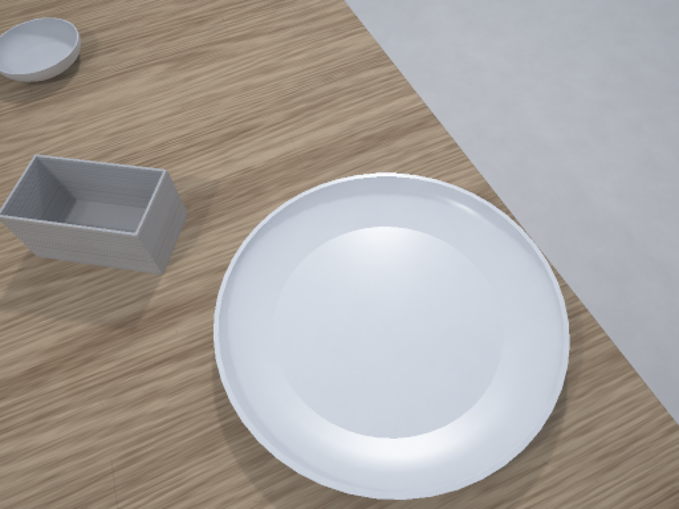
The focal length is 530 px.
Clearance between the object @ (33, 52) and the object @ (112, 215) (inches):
5
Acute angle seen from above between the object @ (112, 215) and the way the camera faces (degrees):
75
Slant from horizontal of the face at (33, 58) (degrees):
0
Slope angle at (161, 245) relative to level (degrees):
90
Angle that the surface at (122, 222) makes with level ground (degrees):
0
